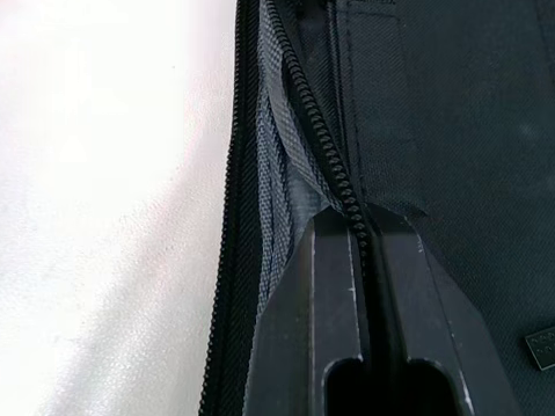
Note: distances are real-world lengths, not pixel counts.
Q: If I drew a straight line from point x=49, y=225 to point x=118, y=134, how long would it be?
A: Estimated: 0.029 m.
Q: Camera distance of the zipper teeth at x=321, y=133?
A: The depth is 0.090 m.
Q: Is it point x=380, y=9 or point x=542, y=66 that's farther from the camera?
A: Point x=542, y=66 lies farther out.
